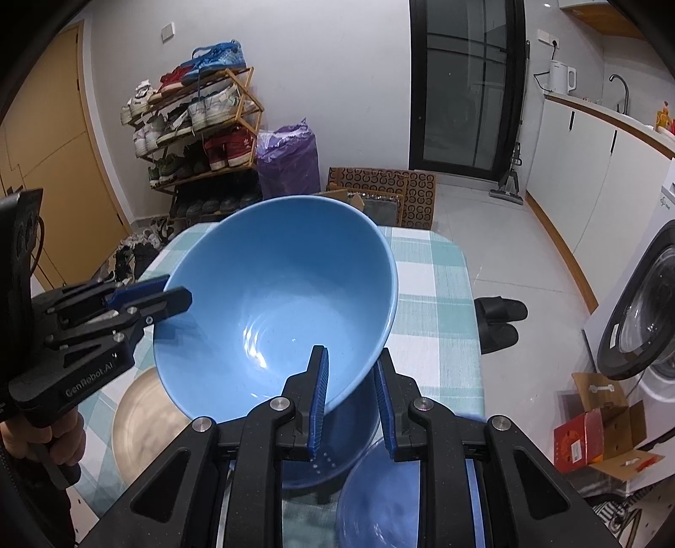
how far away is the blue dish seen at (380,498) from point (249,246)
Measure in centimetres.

25.9 cm

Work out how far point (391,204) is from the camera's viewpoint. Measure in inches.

41.9 in

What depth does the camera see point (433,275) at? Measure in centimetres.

41.8 cm

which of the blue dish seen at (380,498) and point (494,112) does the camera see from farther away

Point (494,112)

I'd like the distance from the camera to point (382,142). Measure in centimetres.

100.0 cm

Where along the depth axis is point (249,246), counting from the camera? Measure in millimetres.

203 mm

